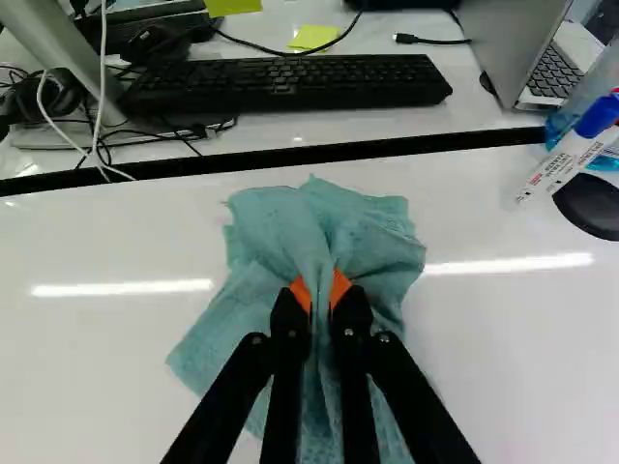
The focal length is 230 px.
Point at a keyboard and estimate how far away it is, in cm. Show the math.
Pixel: (291, 84)
Endpoints: (117, 101), (439, 71)
Size in the image = sqrt((439 - 117)**2 + (101 - 71)**2) = 323 px
Real size ~ 43.9 cm
Distance from the camera = focal length * real size / size in the image = 230 * 43.9 / 323 = 31.3 cm
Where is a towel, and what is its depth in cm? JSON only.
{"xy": [372, 227], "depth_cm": 19.6}
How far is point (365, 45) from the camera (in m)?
0.41
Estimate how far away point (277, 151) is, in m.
0.29
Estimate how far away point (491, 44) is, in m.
0.32
